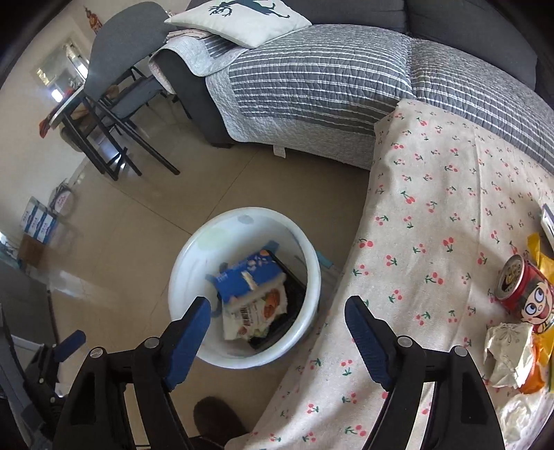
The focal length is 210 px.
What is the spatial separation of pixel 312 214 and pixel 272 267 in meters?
0.328

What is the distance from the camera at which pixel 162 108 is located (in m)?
1.491

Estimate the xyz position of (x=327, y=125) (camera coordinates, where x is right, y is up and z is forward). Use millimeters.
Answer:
(116, 278, 440)

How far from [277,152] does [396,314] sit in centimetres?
61.4

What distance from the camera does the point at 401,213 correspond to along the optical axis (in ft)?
0.637

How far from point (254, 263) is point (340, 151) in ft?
1.239

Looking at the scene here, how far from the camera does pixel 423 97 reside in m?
0.252

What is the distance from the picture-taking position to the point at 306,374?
0.160m

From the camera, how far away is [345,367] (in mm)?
153

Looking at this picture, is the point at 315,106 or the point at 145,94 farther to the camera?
the point at 145,94

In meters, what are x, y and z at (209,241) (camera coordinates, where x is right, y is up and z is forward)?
(-0.095, 0.003, 0.284)

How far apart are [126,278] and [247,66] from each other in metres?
0.850

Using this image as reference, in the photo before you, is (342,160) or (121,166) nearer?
(342,160)

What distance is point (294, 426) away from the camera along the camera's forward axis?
13.6 cm

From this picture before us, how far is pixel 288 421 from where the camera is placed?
0.139 meters

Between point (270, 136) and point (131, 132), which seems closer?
point (270, 136)

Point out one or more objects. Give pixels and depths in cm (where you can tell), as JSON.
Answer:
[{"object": "desk", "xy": [433, 242], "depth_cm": 17.0}, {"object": "red can", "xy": [523, 294]}, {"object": "snack wrapper", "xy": [258, 313], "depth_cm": 28.6}, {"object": "black tray", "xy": [294, 280], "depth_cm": 30.6}, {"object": "white bin", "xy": [194, 255], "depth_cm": 27.7}, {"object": "crumpled paper wad", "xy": [509, 350]}]

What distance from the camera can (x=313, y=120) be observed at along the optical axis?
453 mm
